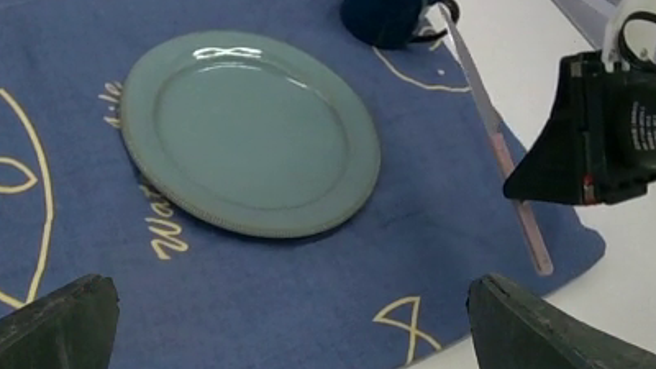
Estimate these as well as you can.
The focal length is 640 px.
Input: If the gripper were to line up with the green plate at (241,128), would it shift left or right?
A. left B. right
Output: A.
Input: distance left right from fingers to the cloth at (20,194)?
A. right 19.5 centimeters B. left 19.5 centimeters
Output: B.
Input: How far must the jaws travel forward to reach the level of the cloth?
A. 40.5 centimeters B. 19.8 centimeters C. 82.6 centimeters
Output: B.
